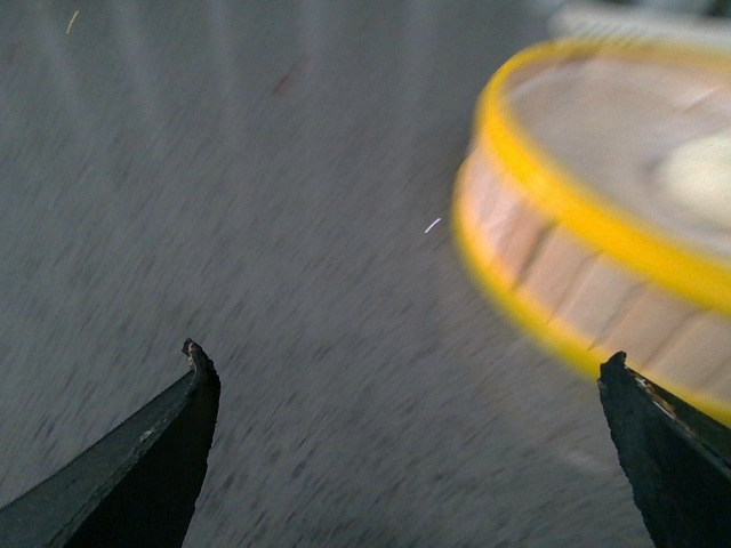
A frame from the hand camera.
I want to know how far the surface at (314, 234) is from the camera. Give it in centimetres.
23.8
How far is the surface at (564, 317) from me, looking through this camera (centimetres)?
17.6
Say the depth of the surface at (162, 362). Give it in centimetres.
17.8
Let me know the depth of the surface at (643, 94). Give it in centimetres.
28.7
